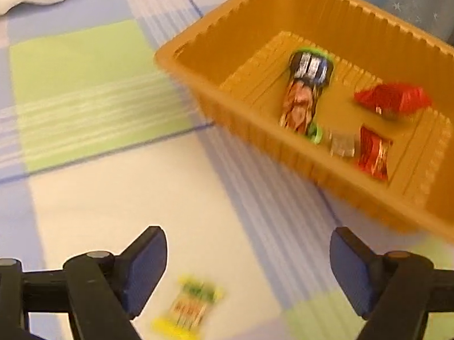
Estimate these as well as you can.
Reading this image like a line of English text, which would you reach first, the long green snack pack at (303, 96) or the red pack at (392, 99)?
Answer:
the long green snack pack
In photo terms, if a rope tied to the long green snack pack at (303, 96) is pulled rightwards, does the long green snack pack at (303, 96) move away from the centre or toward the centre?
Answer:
away from the centre
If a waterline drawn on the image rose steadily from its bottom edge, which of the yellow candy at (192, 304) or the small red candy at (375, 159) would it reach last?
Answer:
the small red candy
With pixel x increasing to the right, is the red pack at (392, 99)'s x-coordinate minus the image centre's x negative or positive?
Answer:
positive
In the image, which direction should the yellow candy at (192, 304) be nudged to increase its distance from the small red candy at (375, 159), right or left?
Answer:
left
